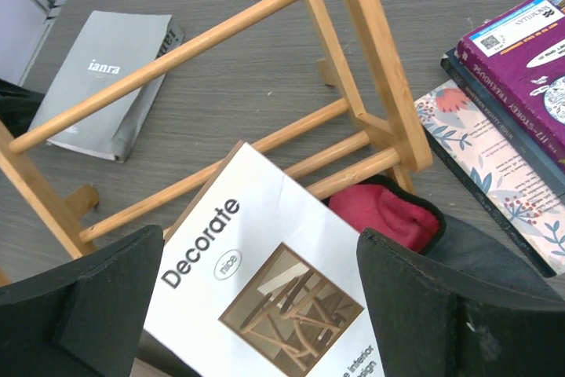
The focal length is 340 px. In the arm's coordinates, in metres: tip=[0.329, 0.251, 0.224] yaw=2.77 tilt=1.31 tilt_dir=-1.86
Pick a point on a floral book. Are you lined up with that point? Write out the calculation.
Floral book: pixel (548, 233)
Going straight down, the gripper lands at: (303, 275)
Offset right in the image ≈ 0.191 m
Offset up in the image ≈ 0.036 m
Image right, in the arm's axes = (cos(yaw), sin(yaw)) = (cos(2.77), sin(2.77)) = (-0.932, 0.363)
Image up, in the arm's axes = (-sin(yaw), cos(yaw)) = (-0.363, -0.932)
Move = offset right × image right + offset up × image up = 0.191 × (-0.932, 0.363) + 0.036 × (-0.363, -0.932) = (-0.191, 0.036) m
Goal = tip + move = (0.329, 0.251) + (-0.191, 0.036) = (0.138, 0.287) m
Distance to move = √((-0.191)² + 0.036²) = 0.194 m
Lined up (within 0.02 m)? 0.194 ≥ 0.02, so no
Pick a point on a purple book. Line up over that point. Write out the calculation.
Purple book: pixel (530, 54)
Going straight down, the gripper lands at: (303, 275)
Offset right in the image ≈ 0.203 m
Offset up in the image ≈ 0.180 m
Image right, in the arm's axes = (cos(yaw), sin(yaw)) = (cos(2.77), sin(2.77)) = (-0.932, 0.363)
Image up, in the arm's axes = (-sin(yaw), cos(yaw)) = (-0.363, -0.932)
Move = offset right × image right + offset up × image up = 0.203 × (-0.932, 0.363) + 0.180 × (-0.363, -0.932) = (-0.255, -0.094) m
Goal = tip + move = (0.329, 0.251) + (-0.255, -0.094) = (0.074, 0.157) m
Distance to move = √((-0.255)² + (-0.094)²) = 0.272 m
Lined up before the move (within 0.02 m)? 0.272 ≥ 0.02, so no
